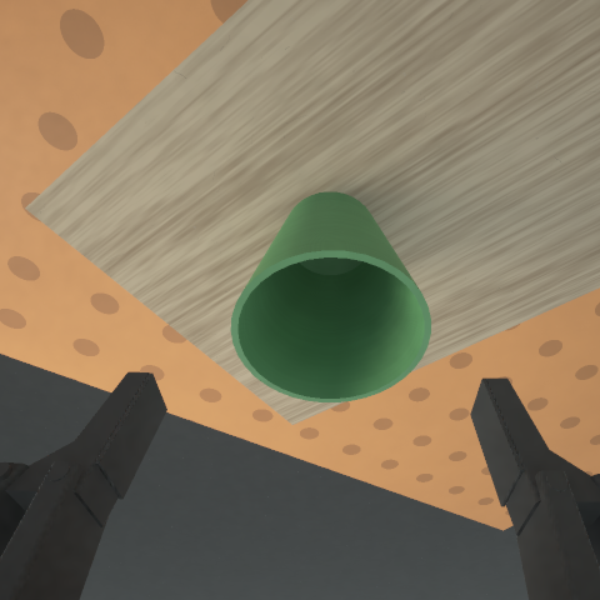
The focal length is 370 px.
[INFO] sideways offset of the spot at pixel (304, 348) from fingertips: left by 1.3 centimetres
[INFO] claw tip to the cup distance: 10.8 centimetres
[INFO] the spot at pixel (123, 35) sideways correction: left by 9.9 centimetres
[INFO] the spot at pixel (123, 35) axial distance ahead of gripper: 13.1 centimetres
